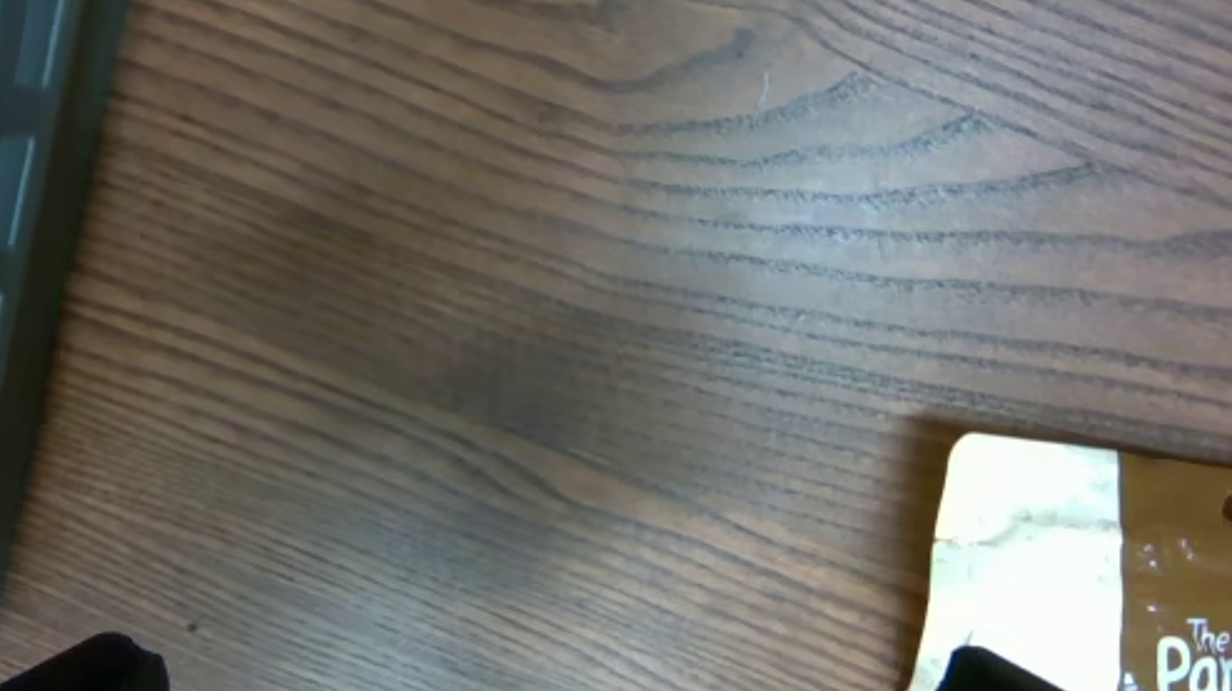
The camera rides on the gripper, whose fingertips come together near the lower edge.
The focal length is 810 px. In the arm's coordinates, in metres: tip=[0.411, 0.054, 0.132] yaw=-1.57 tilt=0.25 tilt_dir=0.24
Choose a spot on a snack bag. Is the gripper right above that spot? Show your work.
Snack bag: at (1133, 570)
Where the gripper would land: (568, 410)
Error right in the image ≈ 0.155 m
Error up in the image ≈ -0.038 m
Image right, in the arm's axes = (cos(yaw), sin(yaw)) = (cos(-1.57), sin(-1.57)) = (0.001, -1.000)
Image up, in the arm's axes = (-sin(yaw), cos(yaw)) = (1.000, 0.001)
Move = error right × image right + error up × image up = 0.155 × (0.001, -1.000) + (-0.038) × (1.000, 0.001) = (-0.038, -0.155) m
New position = tip + move = (0.411, 0.054) + (-0.038, -0.155) = (0.373, -0.101) m
Length of the move = √((-0.038)² + (-0.155)²) = 0.160 m
Lined up (within 0.02 m)? 0.160 ≥ 0.02, so no
